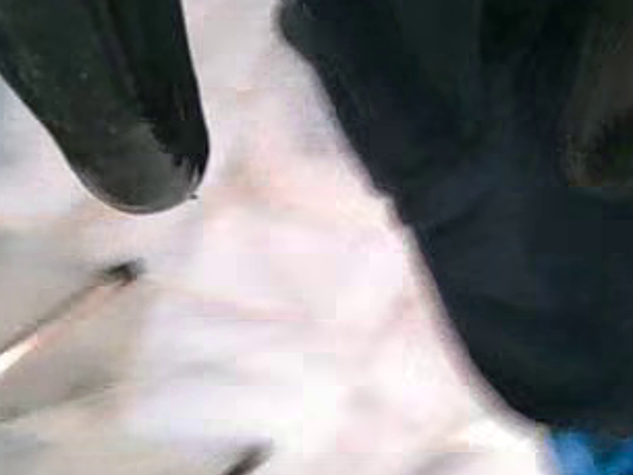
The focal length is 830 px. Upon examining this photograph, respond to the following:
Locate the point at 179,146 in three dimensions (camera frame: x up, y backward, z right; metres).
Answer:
(0.009, -0.086, -0.014)

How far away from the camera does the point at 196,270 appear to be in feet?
3.331

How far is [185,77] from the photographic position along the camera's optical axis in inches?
3.38

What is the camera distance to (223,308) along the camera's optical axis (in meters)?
1.039

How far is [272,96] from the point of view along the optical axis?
911mm

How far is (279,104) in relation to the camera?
3.000 ft

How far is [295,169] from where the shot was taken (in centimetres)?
94.8

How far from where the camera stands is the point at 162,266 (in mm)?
1016

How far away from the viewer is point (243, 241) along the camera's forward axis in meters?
0.993

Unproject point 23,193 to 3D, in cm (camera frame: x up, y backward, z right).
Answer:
(5.2, -98.6, -34.1)

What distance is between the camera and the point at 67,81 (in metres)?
0.066

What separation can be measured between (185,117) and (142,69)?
0.056 ft

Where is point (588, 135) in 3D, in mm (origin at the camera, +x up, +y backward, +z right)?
(12, -98, 32)
